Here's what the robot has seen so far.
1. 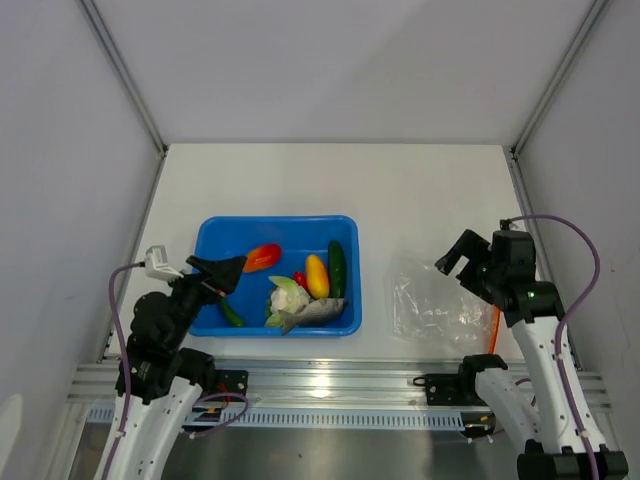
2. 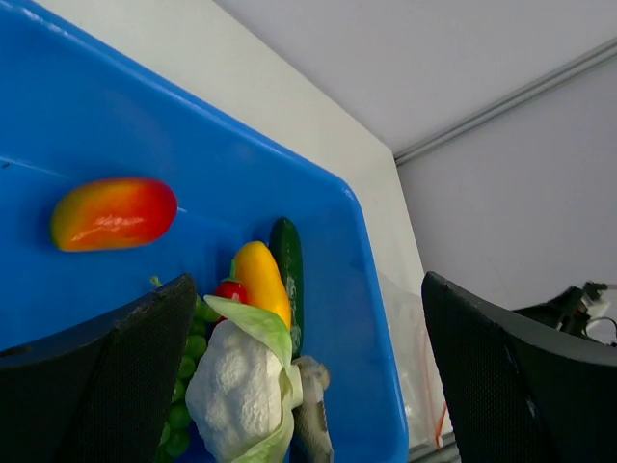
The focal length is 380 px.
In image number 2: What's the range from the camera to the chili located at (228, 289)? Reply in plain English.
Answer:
Measured from the camera, the chili located at (228, 289) is 34.2 centimetres away.
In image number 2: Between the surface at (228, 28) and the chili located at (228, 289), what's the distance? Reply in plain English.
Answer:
Straight-line distance, the surface at (228, 28) to the chili located at (228, 289): 46.1 centimetres.
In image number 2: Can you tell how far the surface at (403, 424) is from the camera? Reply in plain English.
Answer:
The z-distance from the camera to the surface at (403, 424) is 35.8 centimetres.
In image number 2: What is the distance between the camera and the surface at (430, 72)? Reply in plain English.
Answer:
From where the picture was taken, the surface at (430, 72) is about 81.4 centimetres away.
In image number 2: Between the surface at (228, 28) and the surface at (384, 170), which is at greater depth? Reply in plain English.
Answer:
Between the surface at (384, 170) and the surface at (228, 28), the one that lies farther from the camera is the surface at (384, 170).
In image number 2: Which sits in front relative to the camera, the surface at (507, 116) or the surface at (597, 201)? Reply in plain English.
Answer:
Comparing the surface at (507, 116) and the surface at (597, 201), the smaller distance from the camera belongs to the surface at (597, 201).
